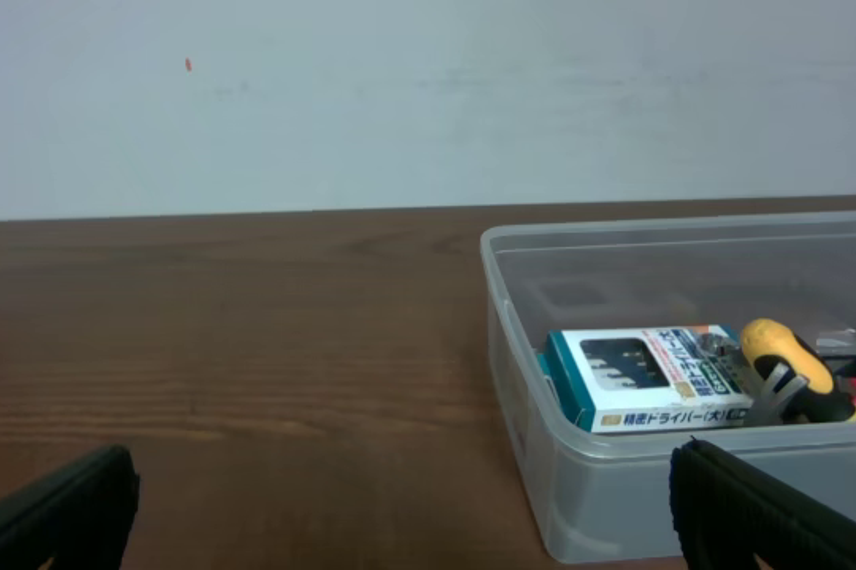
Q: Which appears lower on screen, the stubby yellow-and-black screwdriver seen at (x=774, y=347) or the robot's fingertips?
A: The robot's fingertips.
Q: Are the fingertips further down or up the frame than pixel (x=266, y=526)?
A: Up.
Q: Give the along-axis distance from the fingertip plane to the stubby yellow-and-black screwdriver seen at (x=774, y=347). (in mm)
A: About 164mm.
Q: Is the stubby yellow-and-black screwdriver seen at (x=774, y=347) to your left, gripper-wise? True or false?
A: false
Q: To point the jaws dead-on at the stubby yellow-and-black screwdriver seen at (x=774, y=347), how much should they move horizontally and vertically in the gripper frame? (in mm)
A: 194mm to the right and 79mm down.
